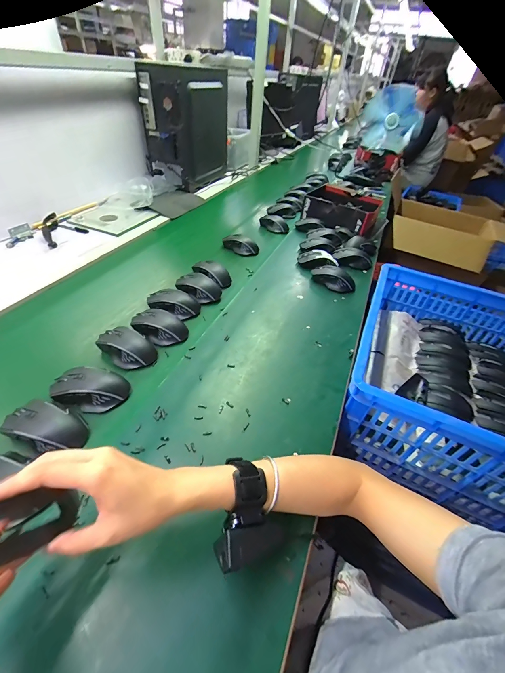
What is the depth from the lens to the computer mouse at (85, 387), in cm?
46.3
